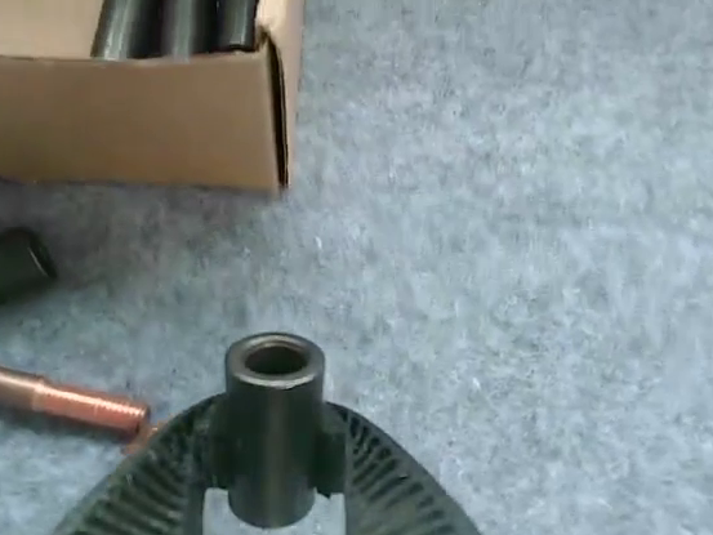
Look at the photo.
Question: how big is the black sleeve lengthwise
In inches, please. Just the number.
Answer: 1.5

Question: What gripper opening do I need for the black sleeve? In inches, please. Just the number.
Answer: 0.8

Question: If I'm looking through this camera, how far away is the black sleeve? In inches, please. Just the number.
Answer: 4.0

